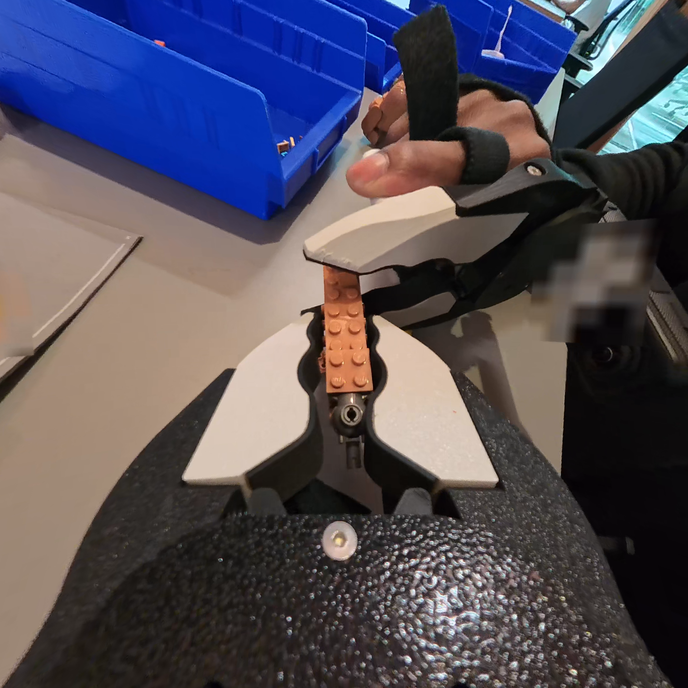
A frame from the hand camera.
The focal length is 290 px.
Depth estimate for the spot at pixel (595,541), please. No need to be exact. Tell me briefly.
Depth: 5 centimetres.
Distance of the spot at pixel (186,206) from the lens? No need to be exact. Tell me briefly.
The spot at pixel (186,206) sits about 25 centimetres away.
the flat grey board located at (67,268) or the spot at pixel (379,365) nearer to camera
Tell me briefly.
The closer one is the spot at pixel (379,365).
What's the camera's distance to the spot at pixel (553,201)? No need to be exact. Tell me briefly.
12 centimetres or so.
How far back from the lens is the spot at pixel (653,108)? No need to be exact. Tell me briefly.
334 centimetres or so.
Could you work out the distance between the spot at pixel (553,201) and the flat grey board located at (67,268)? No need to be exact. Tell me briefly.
My estimate is 29 centimetres.
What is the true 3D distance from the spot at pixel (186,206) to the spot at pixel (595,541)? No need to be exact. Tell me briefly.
Around 31 centimetres.
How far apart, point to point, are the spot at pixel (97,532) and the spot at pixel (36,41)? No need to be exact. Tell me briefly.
Estimated: 32 centimetres.
